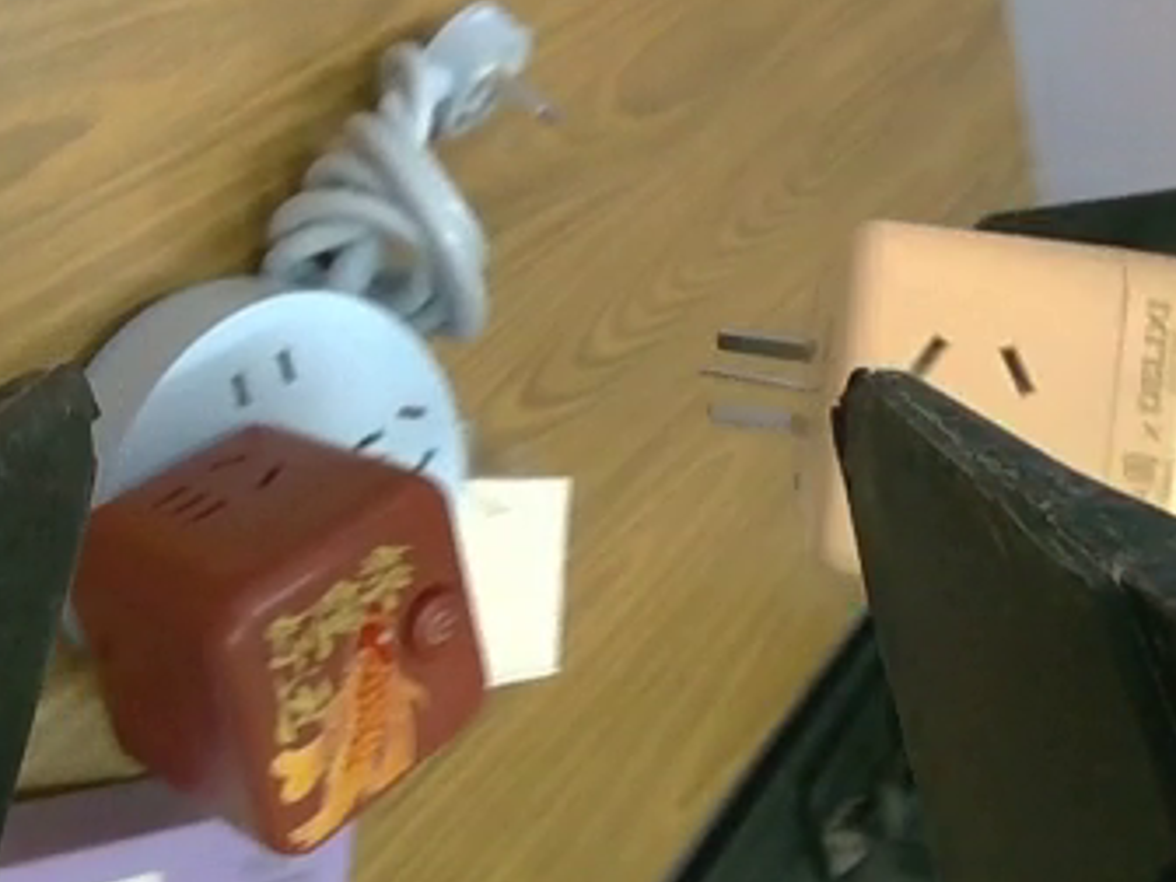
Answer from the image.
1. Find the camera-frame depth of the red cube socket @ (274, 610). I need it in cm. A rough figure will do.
It's about 23 cm away.
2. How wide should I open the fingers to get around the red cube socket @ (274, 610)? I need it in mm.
That'd be about 75 mm.
